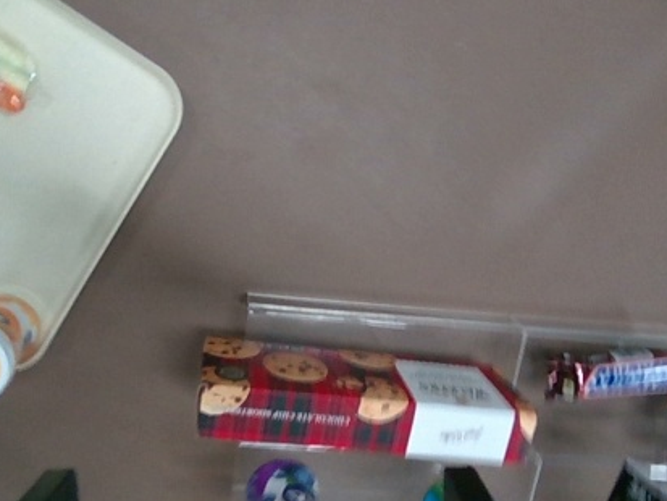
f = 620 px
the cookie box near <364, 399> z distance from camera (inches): 16.5
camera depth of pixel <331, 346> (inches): 20.5
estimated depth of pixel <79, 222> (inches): 18.3
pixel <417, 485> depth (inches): 22.2
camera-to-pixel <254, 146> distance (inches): 18.9
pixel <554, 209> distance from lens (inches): 21.0
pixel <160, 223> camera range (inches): 18.8
